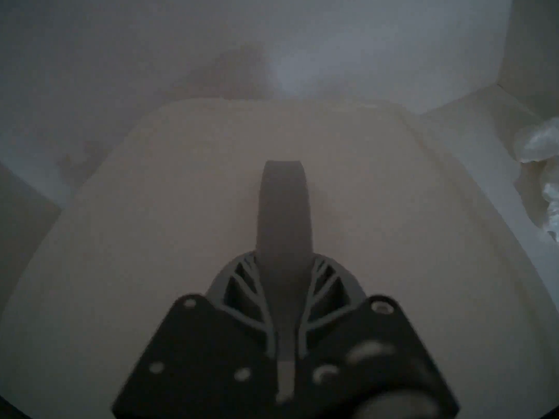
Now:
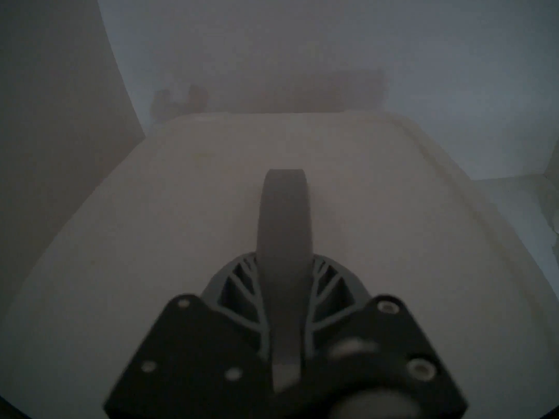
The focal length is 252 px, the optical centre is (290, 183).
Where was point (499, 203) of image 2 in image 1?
[445, 140]
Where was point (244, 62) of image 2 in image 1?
[94, 102]
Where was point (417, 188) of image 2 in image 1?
hidden
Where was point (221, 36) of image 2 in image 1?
[57, 89]
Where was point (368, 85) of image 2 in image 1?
[244, 67]
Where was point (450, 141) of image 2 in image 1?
[370, 89]
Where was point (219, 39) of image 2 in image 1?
[58, 92]
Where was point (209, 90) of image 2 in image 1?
[80, 142]
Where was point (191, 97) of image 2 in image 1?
[69, 155]
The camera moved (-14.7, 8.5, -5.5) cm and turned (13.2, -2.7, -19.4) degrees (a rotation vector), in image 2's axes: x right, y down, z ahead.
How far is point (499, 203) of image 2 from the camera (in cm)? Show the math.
In image 1: (445, 140)
Lens distortion: too large to triangulate
Estimated depth ≈ 49.9 cm
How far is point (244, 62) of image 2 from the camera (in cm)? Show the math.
In image 1: (94, 102)
Lens distortion: too large to triangulate
Estimated depth ≈ 42.4 cm
